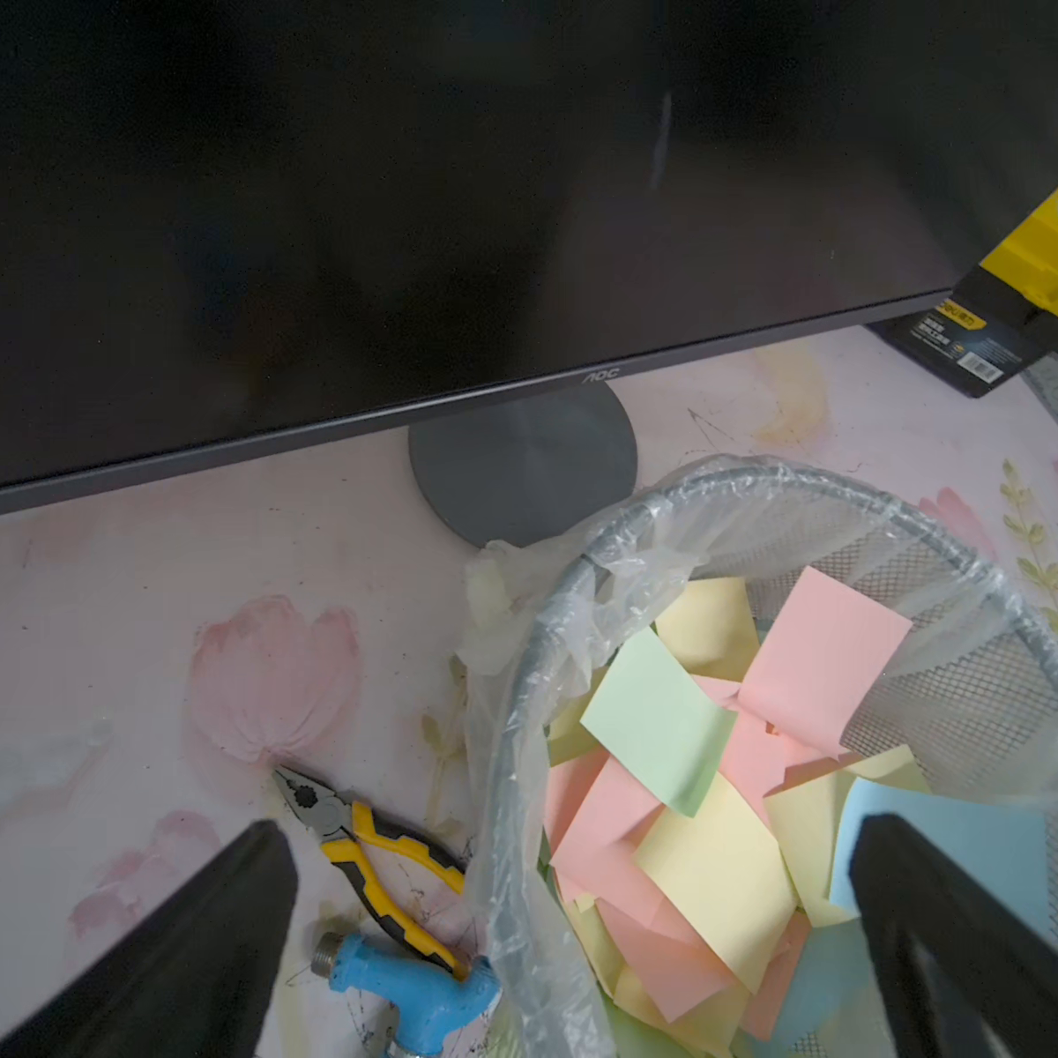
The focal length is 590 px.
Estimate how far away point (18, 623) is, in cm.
38.9
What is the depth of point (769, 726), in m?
0.28
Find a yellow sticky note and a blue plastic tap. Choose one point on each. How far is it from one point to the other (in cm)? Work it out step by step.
Yellow sticky note: pixel (706, 857), depth ≈ 25.7 cm
Blue plastic tap: pixel (436, 1001), depth ≈ 34.1 cm
Difference across the image ≈ 18.4 cm
Depth difference = 34.1 - 25.7 = 8.4 cm
Distance = √(difference across the image² + depth difference²) = √(18.4² + 8.4²) = 20.2 cm
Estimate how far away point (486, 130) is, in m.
0.18
